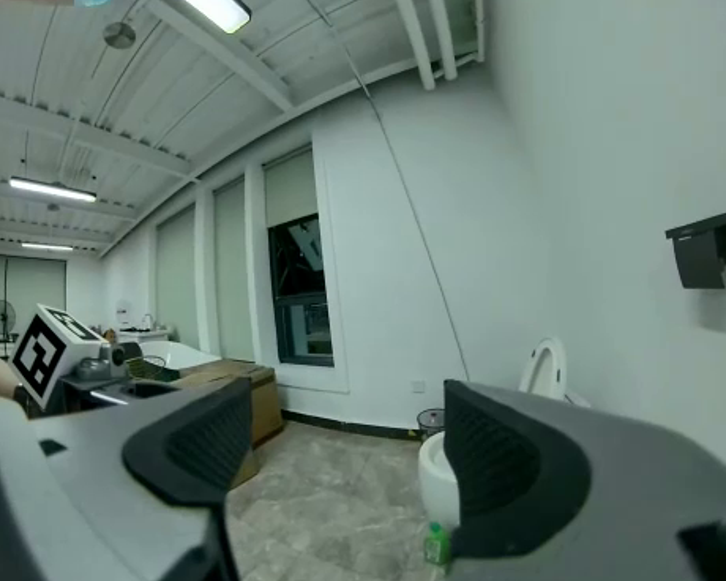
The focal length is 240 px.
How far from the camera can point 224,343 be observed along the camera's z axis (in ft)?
8.462

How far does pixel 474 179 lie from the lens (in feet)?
4.578

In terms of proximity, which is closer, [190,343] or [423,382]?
[423,382]

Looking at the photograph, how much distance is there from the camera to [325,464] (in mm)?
1371

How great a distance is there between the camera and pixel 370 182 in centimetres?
167.0

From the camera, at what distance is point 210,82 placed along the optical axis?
1323mm

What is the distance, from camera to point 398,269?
1614mm

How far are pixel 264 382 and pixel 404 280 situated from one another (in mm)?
1285

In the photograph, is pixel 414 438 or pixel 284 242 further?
pixel 284 242

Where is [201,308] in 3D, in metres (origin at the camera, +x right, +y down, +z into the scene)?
(-1.960, 0.259, 2.531)

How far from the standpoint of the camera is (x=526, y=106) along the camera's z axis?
0.993 metres

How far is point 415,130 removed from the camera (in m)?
1.519

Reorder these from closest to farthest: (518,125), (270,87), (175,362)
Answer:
1. (518,125)
2. (270,87)
3. (175,362)

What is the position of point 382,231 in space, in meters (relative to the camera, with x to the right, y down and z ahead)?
(0.143, -0.417, 1.648)

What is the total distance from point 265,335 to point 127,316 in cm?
394.6

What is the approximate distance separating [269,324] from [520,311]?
2098 millimetres

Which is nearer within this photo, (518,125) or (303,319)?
(518,125)

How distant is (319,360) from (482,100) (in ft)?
8.312

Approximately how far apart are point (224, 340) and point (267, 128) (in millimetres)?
2412

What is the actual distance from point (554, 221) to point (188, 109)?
3070 mm

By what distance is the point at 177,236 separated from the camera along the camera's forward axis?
9.723ft

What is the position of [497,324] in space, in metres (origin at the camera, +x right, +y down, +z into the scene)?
(0.827, 0.218, 1.381)

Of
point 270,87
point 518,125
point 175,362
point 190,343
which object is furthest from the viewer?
point 190,343
